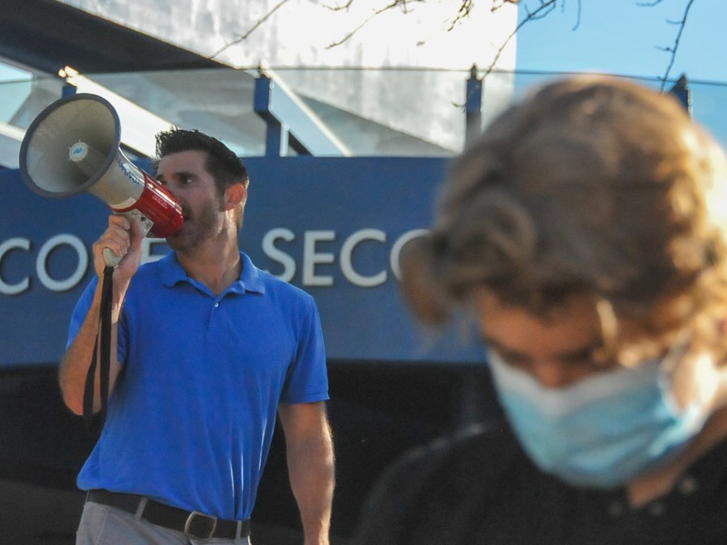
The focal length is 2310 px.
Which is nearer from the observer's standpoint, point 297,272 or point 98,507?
point 98,507

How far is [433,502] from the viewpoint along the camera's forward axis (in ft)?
9.15

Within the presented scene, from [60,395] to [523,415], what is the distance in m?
14.5

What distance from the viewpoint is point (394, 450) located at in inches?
655

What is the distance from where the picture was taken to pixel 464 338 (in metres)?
2.53

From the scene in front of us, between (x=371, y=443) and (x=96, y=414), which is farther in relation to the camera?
(x=371, y=443)

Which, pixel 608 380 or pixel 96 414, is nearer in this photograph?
pixel 608 380

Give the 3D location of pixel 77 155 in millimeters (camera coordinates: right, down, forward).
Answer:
(-860, -352, 6945)

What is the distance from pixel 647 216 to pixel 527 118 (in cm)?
18

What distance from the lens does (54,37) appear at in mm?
22453

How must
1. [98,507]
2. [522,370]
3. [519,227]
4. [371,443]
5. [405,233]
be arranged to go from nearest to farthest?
[519,227], [522,370], [98,507], [405,233], [371,443]

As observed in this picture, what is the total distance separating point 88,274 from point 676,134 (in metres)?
12.1

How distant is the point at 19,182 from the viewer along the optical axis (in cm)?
1482

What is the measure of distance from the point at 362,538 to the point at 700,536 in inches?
17.8

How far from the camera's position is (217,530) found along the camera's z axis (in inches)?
251

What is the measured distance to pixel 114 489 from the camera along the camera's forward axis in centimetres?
629

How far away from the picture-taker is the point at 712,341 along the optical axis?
2.42 metres

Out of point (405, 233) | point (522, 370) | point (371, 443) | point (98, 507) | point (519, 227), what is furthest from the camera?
point (371, 443)

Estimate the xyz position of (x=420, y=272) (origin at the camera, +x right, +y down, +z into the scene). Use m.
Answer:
(0.06, 0.00, 2.37)

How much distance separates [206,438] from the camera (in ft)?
21.1

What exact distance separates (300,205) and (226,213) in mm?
6520

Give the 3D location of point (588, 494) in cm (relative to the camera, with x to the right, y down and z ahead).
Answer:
(27, 26, 274)

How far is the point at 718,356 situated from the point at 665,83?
256 inches
